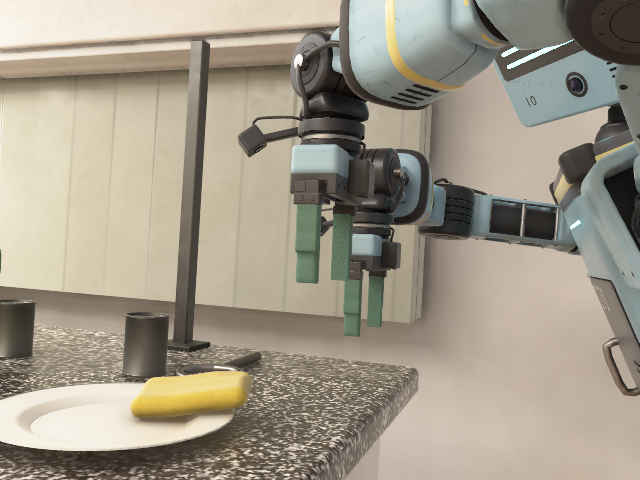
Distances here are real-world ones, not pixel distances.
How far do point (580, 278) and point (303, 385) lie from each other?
1021 millimetres

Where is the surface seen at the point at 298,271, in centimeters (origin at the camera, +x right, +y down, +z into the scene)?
(-2.0, 2.9, 56.5)

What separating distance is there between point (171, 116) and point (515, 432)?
1.34 m

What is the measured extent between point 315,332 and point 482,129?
0.77 m

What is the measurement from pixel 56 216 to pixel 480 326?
4.429 feet

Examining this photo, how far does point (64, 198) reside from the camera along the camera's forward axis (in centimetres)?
192.1

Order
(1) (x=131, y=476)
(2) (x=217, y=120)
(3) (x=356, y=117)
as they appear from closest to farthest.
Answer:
1. (1) (x=131, y=476)
2. (3) (x=356, y=117)
3. (2) (x=217, y=120)

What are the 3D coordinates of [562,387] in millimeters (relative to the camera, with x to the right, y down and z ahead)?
(650, 395, 1620)

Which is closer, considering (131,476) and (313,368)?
(131,476)

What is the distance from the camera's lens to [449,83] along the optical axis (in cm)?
52.2

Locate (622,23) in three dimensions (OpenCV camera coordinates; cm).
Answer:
(19.7, -14.1, 39.4)

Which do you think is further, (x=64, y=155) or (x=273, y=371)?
(x=64, y=155)

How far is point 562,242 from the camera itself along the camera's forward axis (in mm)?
1083

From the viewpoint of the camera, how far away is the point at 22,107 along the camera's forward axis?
6.526 feet

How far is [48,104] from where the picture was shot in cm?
195.5

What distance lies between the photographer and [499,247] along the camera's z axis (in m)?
1.69

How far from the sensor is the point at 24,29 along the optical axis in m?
1.76

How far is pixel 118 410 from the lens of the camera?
69.6cm

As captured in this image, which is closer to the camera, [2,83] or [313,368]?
[313,368]

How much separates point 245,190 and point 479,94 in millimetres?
719

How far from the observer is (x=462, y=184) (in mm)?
1723

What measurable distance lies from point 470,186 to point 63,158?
1269mm

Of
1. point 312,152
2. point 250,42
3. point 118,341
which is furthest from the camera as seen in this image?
point 250,42
